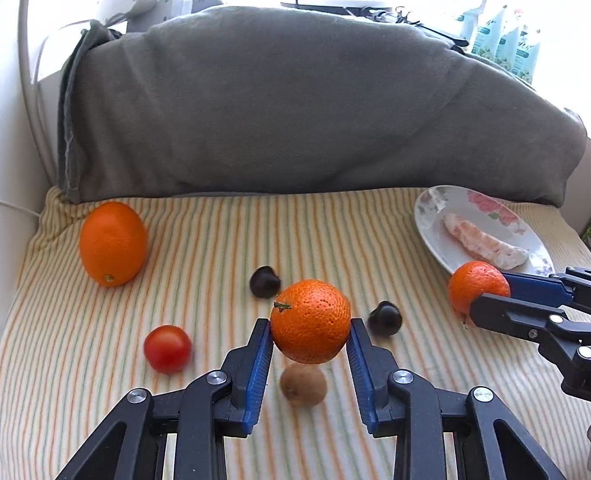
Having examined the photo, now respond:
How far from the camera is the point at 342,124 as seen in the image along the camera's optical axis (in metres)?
0.232

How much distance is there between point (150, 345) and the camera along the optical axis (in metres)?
0.134

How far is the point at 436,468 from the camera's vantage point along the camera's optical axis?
32 mm

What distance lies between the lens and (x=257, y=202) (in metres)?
0.257

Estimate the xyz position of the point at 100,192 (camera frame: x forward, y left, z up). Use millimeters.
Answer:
(234, 209, 53)

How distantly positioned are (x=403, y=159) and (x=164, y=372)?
292 millimetres

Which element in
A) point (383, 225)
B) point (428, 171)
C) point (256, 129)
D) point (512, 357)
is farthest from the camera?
point (428, 171)

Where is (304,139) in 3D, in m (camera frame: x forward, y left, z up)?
(0.240, -0.008, 0.094)

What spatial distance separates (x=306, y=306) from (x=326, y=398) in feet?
0.281

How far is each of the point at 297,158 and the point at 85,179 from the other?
0.740 feet

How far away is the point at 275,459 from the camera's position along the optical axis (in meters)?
0.109

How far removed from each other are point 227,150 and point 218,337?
0.544 feet

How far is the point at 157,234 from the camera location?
0.224 m

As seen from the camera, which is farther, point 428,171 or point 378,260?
point 428,171

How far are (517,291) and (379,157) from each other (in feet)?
0.647

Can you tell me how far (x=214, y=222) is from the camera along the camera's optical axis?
9.30 inches

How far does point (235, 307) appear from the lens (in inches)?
7.09

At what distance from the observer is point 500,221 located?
0.253 metres

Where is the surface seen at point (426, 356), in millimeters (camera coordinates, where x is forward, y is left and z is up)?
(156, -88, -78)

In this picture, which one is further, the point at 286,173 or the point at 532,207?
the point at 532,207

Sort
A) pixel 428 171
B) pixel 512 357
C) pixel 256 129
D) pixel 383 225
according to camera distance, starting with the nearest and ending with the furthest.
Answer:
pixel 512 357 < pixel 256 129 < pixel 383 225 < pixel 428 171

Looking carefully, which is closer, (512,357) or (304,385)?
(304,385)

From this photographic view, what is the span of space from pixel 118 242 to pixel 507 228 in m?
0.385
